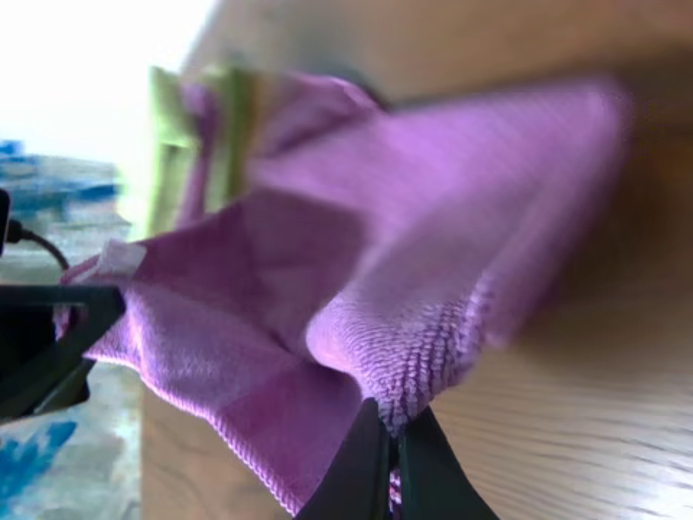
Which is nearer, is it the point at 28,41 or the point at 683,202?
the point at 683,202

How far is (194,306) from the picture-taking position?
9.25 inches

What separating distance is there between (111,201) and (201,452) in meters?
0.794

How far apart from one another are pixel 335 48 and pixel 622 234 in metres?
0.238

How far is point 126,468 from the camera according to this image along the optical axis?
1.095 metres

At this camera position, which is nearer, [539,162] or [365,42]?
[539,162]

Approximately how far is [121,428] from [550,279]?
1152mm

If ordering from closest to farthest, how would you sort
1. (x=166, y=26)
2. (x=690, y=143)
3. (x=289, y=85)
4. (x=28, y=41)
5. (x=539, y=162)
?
(x=690, y=143), (x=539, y=162), (x=289, y=85), (x=166, y=26), (x=28, y=41)

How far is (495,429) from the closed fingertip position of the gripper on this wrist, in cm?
12.2

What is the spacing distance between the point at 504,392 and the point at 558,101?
11.9 centimetres

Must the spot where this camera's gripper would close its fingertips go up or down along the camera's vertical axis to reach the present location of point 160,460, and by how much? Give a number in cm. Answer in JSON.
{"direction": "down", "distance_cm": 27.2}

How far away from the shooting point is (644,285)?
145 millimetres

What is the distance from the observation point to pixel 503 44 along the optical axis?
0.647 ft

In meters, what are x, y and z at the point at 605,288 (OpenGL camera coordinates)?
(0.091, -0.010, -0.157)

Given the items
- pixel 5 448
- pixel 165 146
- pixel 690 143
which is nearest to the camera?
pixel 690 143

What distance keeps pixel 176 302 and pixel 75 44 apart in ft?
2.386

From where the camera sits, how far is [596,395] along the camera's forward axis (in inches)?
6.23

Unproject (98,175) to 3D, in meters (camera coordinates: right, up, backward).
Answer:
(-0.576, 0.198, -1.141)

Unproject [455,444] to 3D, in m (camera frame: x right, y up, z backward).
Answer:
(0.051, -0.087, -0.216)

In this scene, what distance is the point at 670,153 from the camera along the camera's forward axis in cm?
13.9

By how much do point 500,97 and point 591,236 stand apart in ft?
0.246

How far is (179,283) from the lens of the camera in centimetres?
25.3

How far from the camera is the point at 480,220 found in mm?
196

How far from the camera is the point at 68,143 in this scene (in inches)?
43.62

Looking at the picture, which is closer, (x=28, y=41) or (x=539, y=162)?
(x=539, y=162)

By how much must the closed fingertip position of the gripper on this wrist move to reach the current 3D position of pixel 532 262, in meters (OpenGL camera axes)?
(0.062, 0.034, -0.077)

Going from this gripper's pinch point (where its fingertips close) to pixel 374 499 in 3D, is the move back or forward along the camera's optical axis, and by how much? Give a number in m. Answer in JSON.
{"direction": "back", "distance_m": 0.036}
